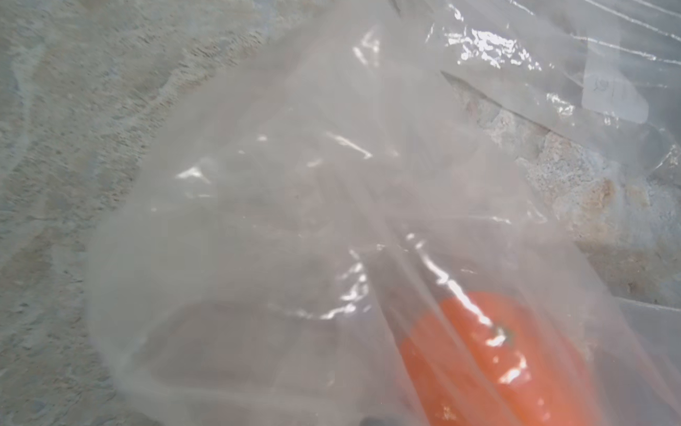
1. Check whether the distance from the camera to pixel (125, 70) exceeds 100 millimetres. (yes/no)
yes
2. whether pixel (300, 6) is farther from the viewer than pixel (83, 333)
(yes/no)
yes
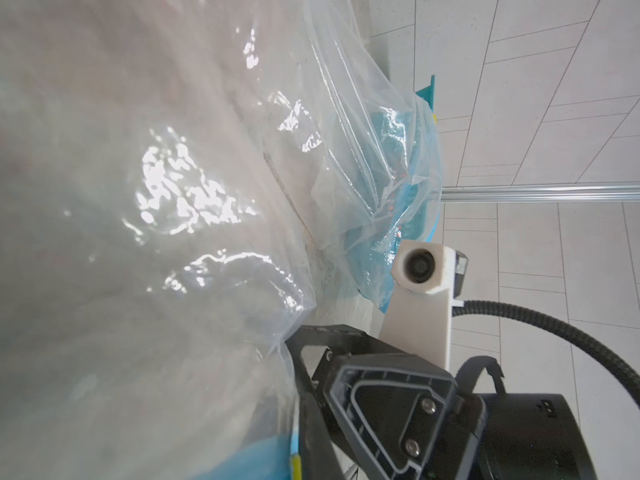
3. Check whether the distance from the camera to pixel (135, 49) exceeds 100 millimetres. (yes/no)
no
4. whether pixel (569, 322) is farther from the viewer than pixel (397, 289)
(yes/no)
yes
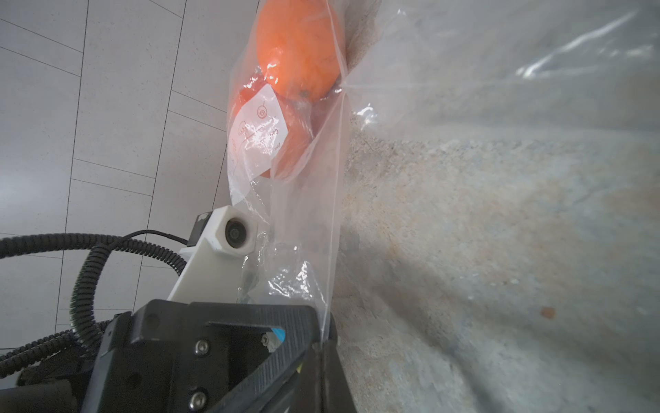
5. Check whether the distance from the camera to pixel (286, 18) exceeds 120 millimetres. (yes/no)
yes
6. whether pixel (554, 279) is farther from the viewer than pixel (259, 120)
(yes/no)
no
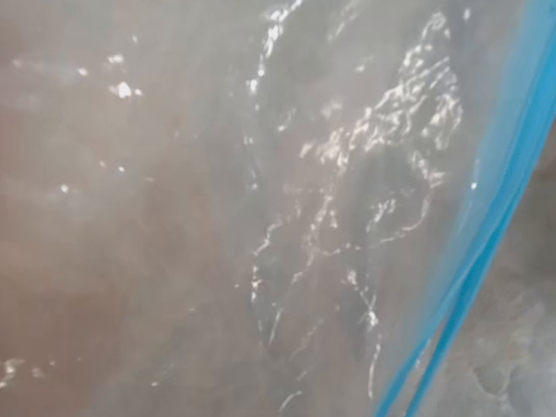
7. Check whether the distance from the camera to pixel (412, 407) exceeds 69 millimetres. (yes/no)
yes
